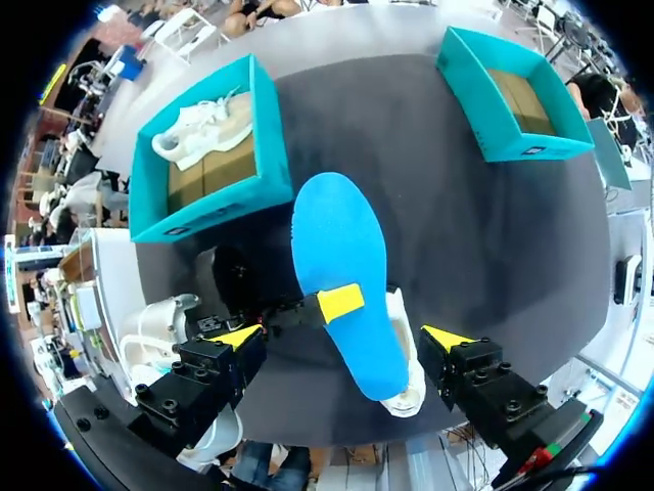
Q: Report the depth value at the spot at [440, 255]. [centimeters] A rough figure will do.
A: 38 centimeters
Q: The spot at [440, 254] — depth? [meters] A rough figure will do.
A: 0.38 meters
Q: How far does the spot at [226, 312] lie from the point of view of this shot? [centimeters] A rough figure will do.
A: 16 centimeters
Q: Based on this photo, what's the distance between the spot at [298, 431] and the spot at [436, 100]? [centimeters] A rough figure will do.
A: 88 centimeters
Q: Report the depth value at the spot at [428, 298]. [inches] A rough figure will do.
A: 15 inches
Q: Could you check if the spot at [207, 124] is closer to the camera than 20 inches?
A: yes
